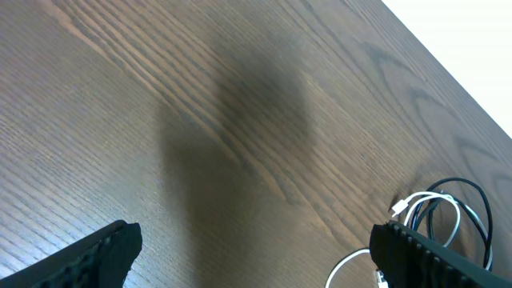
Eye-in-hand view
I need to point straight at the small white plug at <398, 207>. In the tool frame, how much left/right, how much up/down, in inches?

7.1 to the right, then 5.7 down

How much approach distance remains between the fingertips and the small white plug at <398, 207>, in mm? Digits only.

190

